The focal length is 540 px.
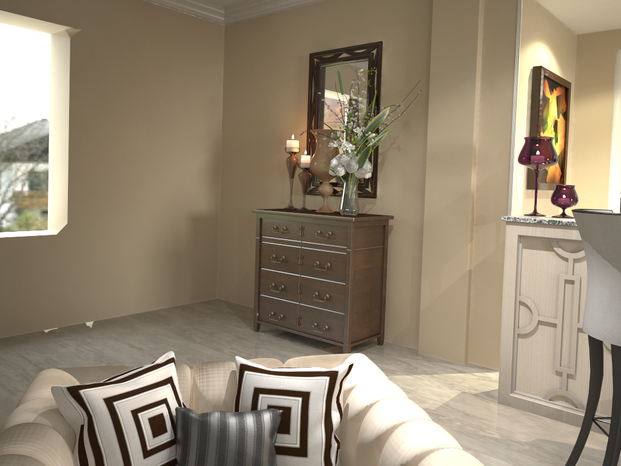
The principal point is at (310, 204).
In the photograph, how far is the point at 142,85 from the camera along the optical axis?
3.86 meters

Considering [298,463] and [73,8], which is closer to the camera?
[298,463]

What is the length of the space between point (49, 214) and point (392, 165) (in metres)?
2.34

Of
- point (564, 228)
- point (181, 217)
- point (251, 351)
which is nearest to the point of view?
point (564, 228)

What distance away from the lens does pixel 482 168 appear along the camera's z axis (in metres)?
3.00

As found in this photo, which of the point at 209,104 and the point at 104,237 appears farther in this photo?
the point at 209,104

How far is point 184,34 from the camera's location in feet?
13.5

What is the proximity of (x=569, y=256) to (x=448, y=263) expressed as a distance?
0.83 metres

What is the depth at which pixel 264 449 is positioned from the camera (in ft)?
3.47

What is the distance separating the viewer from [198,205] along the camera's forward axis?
4.30 metres

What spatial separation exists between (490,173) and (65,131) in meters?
2.68

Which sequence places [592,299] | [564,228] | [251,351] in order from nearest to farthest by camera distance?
[592,299]
[564,228]
[251,351]

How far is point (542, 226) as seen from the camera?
237cm

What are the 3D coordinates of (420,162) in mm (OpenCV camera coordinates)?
(666, -250, 3249)

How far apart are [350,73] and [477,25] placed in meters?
0.91

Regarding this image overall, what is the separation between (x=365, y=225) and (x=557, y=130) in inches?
53.0

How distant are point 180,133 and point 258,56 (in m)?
0.85

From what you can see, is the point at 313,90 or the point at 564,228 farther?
the point at 313,90

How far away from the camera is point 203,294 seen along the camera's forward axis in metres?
4.39

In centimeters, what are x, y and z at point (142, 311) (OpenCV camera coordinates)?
(-124, 79, 397)

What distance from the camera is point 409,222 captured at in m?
3.30

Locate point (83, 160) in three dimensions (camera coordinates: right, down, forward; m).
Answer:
(-1.51, -0.29, 3.56)

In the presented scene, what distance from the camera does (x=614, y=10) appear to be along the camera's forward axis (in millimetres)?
3161
